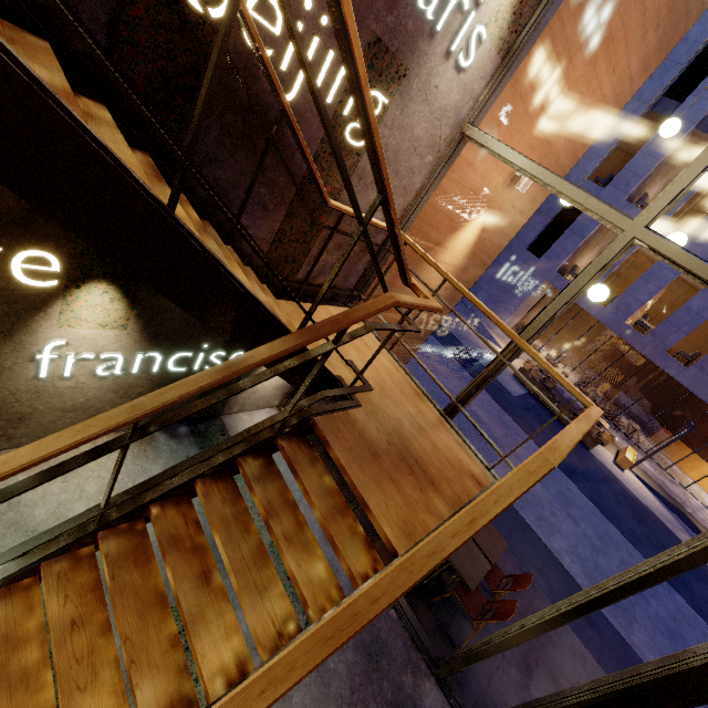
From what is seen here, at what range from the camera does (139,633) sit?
76.0 inches

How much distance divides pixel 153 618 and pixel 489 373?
3228 mm

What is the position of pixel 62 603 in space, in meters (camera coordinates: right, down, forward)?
(-1.63, 1.39, 1.97)

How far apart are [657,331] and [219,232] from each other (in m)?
19.3

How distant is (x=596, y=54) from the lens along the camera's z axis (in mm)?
4086

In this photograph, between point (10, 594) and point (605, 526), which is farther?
point (605, 526)

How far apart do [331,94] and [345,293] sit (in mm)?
2302

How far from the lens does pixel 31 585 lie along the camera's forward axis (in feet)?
6.81

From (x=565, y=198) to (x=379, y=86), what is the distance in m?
1.87

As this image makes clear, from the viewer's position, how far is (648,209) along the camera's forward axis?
8.99 ft

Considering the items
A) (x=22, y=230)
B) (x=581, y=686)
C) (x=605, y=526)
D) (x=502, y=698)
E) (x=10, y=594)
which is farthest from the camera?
(x=605, y=526)

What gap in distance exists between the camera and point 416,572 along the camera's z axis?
1.33 metres

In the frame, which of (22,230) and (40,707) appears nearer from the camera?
(40,707)

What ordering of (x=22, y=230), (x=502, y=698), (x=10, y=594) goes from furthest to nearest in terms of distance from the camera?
1. (x=502, y=698)
2. (x=22, y=230)
3. (x=10, y=594)

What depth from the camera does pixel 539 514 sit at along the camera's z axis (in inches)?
336

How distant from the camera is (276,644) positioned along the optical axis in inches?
76.7

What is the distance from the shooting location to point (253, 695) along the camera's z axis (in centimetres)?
110

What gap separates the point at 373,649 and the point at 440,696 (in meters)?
0.92

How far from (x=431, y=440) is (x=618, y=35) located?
16.7 ft

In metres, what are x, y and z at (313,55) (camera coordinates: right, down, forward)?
(-0.28, -2.09, 2.48)

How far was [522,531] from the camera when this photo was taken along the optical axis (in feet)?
25.2

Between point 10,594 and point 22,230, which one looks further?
point 22,230

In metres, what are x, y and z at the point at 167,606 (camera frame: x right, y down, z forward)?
(-1.09, 1.48, 2.08)
